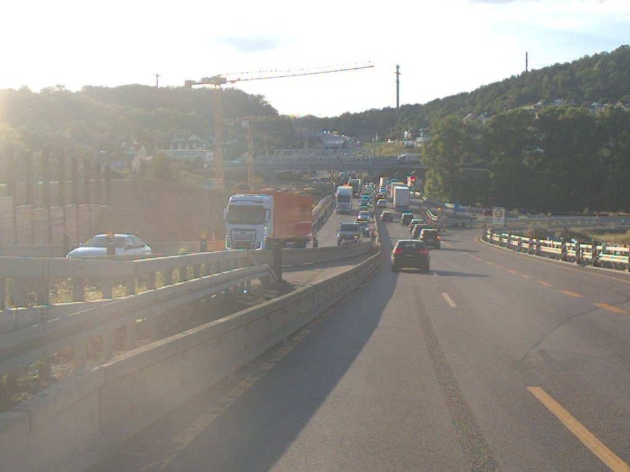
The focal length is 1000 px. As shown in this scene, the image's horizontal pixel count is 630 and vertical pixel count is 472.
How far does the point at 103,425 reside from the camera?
716 cm

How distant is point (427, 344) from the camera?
1513cm

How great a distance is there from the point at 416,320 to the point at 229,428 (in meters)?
11.2

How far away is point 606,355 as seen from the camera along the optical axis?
13.7 meters

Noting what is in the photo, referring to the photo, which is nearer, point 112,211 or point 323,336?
point 323,336

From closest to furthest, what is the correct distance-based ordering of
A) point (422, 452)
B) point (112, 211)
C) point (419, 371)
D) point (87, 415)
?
point (87, 415) → point (422, 452) → point (419, 371) → point (112, 211)

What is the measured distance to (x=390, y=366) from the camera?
12.5m

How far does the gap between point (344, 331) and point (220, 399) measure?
7.23 meters

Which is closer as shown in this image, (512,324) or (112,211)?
(512,324)

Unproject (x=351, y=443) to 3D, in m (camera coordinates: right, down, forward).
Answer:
(0.28, 1.52, 7.75)

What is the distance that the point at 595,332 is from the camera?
17258 mm

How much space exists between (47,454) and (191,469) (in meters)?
1.06

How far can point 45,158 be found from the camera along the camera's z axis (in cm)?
6345

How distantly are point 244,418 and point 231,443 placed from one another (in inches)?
42.5

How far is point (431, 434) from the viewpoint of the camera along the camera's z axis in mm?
8142

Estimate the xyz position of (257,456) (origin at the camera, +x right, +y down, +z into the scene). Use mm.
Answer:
(-408, 1521, 7347)

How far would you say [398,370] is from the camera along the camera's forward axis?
39.7 feet

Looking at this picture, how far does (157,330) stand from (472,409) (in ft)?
25.8

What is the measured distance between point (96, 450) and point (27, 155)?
183 ft

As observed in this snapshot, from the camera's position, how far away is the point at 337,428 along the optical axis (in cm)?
862

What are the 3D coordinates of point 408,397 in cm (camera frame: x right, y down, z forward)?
(93, 154, 1001)

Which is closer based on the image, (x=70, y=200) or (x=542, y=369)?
(x=542, y=369)

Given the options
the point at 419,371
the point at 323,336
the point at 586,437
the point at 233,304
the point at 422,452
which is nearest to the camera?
the point at 422,452
